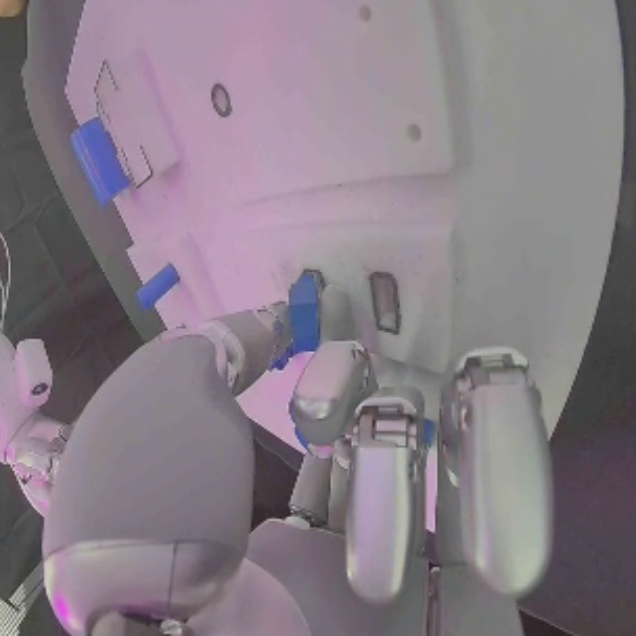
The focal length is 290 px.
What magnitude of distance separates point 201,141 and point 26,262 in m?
1.02

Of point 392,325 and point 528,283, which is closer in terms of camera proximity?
point 528,283

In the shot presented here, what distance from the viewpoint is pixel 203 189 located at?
156 millimetres

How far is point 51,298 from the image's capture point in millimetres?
716

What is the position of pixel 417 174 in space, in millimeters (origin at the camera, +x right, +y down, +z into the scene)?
(31, -35, 82)

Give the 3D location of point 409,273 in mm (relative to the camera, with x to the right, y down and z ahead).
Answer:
(33, -13, 101)

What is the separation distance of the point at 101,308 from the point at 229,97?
3.731ft

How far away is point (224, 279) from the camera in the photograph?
0.636 ft

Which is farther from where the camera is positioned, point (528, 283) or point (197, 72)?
point (197, 72)

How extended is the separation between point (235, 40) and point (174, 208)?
0.415 feet

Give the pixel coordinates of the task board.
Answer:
(400, 47)

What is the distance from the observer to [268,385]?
25.4 centimetres

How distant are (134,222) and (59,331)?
0.90 m

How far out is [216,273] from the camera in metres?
0.20

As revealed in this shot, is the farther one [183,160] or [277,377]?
[277,377]

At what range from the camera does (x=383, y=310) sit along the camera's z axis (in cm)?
11.7

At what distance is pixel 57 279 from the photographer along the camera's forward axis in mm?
731

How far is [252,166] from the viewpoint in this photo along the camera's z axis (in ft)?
0.39
